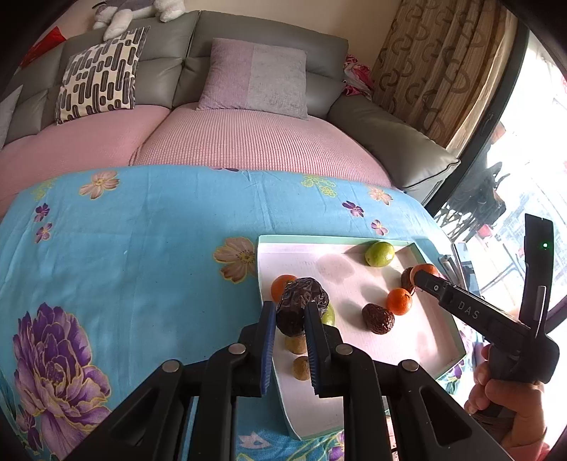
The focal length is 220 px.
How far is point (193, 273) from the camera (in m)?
0.239
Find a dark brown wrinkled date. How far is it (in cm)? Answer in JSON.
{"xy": [379, 319], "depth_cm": 23.4}
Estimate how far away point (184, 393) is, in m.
0.062
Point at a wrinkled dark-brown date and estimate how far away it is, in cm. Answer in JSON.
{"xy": [304, 290], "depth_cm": 13.5}
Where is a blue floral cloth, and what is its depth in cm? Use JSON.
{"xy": [127, 271], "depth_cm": 20.9}
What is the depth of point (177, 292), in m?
0.217
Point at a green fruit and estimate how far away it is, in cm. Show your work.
Pixel: (381, 253)
Opposite edges: (380, 241), (380, 267)
Apparent size = 267 - 241 = 26 px
Real size ≈ 3.9 cm
Distance = focal length × real size / apparent size = 220 × 3.9 / 26 = 33.0 cm
